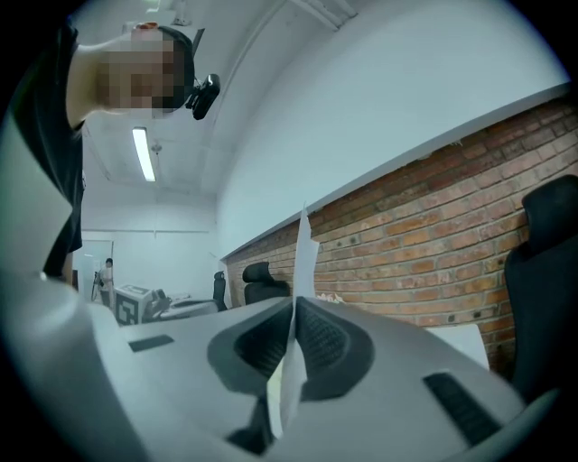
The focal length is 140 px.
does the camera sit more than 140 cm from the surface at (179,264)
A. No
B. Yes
B
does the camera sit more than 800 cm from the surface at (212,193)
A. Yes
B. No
B
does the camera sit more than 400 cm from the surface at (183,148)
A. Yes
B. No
B
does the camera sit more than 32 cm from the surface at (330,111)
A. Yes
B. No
A
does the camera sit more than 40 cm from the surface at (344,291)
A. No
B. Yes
B
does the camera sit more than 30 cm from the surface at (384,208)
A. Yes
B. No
A
